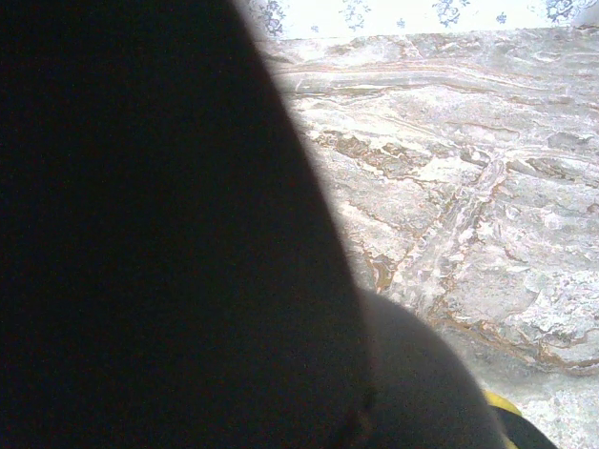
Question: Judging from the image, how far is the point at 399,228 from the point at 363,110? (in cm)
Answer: 16.3 cm

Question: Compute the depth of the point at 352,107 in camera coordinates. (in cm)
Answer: 42.4 cm

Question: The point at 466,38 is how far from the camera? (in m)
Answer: 0.451 m

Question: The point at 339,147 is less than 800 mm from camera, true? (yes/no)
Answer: yes

